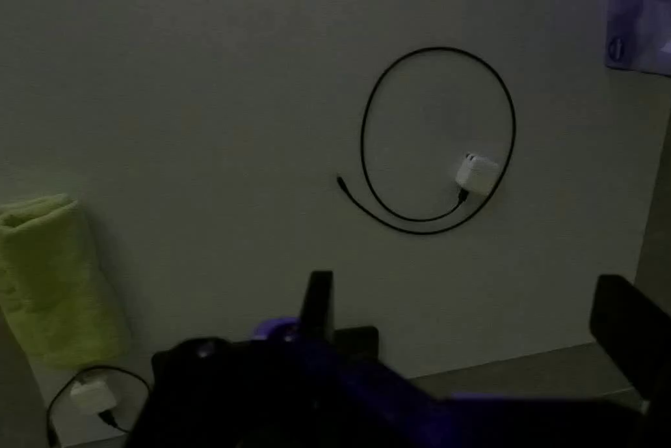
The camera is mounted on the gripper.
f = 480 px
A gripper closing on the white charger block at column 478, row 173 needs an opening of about 5.3 centimetres.
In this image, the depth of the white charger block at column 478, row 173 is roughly 63.4 centimetres.
